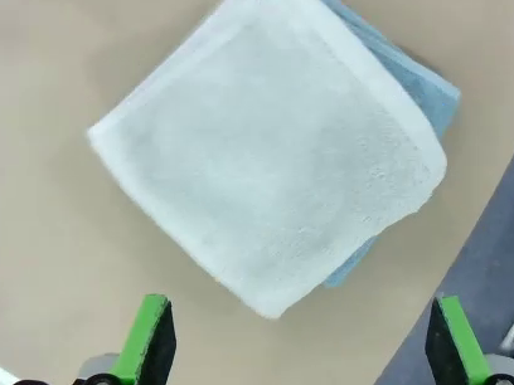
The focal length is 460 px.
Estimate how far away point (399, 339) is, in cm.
37.8
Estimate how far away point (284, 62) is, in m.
0.297
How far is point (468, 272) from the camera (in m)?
1.387
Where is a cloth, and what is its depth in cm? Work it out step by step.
Pixel: (271, 146)
Edge pixels: (179, 242), (370, 52)
Size in pixels = √((370 - 179)² + (242 - 52)²) = 269 px
True size ≈ 18.1 cm
Depth = focal length · true size / size in pixels = 460 · 18.1 / 269 = 31.0 cm
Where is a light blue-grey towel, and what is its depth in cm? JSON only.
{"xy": [436, 97], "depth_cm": 32.6}
